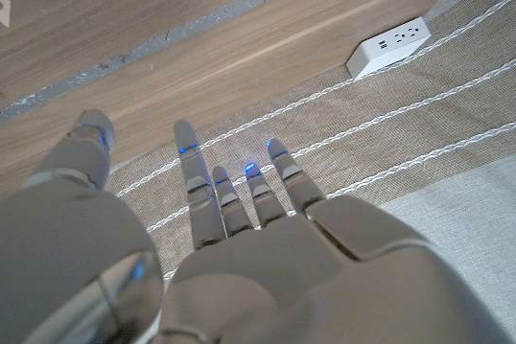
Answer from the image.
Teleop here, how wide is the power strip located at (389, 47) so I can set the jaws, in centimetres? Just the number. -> 6.4
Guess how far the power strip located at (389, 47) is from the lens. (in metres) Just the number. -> 0.426
